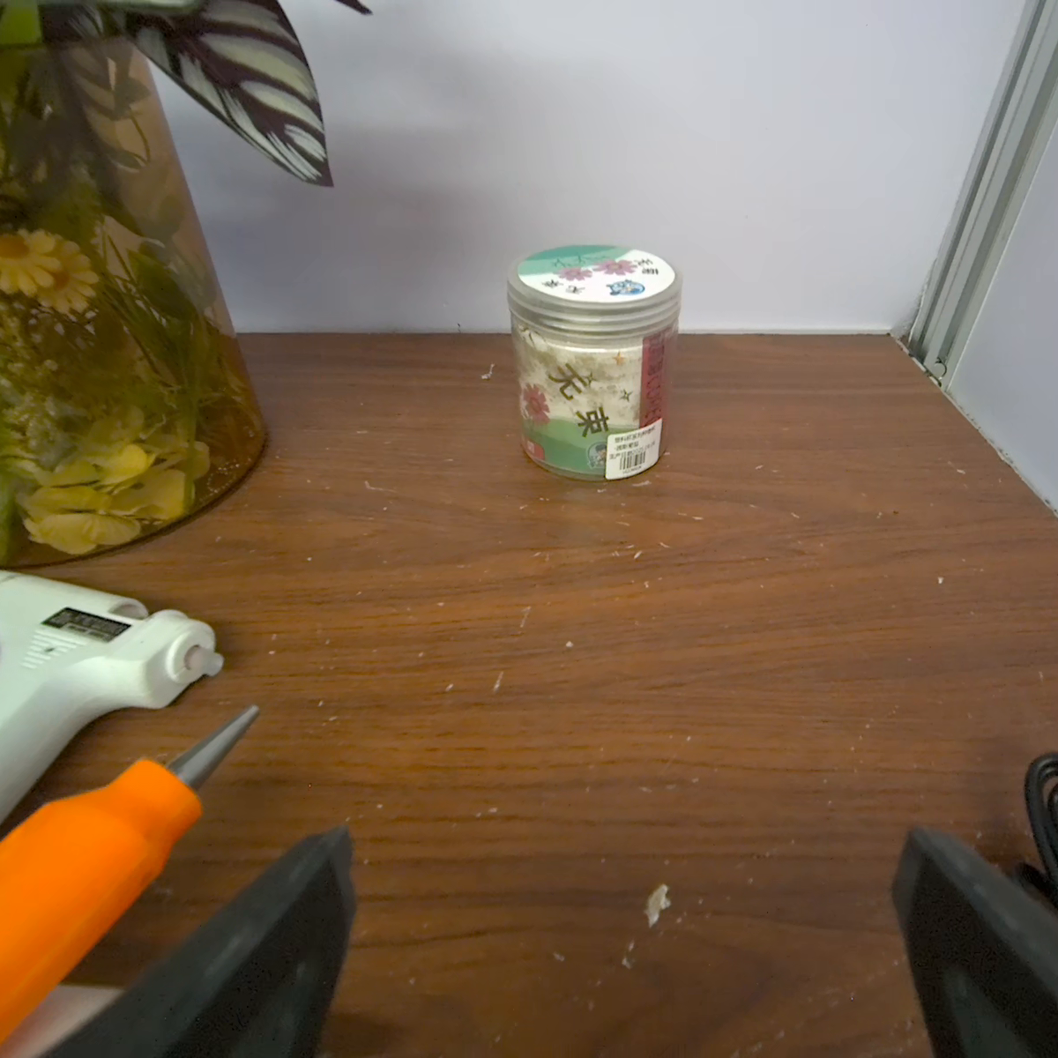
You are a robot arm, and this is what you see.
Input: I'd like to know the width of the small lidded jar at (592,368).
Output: 0.075 metres
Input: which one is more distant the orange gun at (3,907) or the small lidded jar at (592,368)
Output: the small lidded jar
